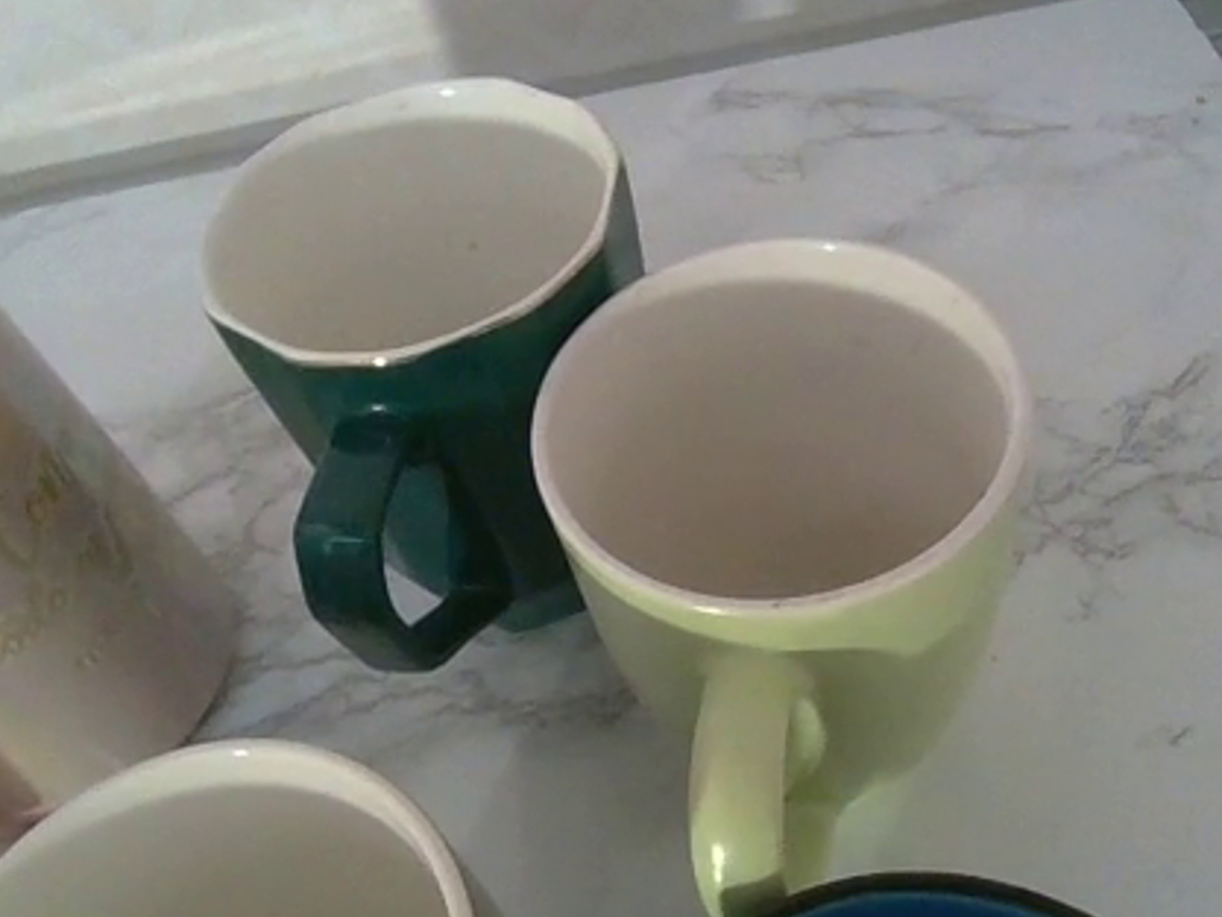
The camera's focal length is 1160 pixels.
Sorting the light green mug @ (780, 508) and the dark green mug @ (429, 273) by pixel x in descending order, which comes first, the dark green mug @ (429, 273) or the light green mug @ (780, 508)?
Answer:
the light green mug
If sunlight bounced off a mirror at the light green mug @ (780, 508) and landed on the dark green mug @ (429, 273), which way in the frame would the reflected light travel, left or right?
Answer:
left
